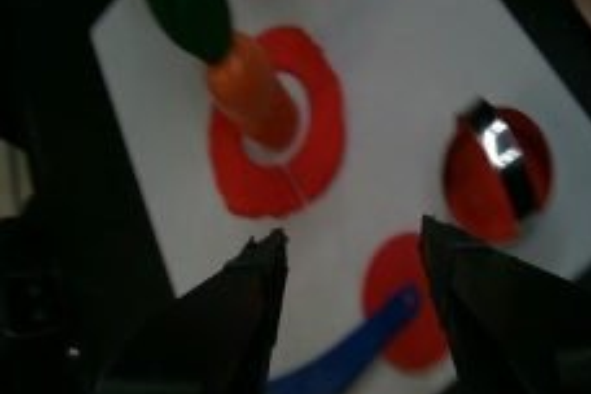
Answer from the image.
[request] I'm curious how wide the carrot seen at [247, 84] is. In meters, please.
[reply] 0.037 metres
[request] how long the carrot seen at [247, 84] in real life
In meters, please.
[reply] 0.074 metres
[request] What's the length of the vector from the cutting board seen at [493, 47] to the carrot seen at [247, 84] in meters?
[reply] 0.156 metres
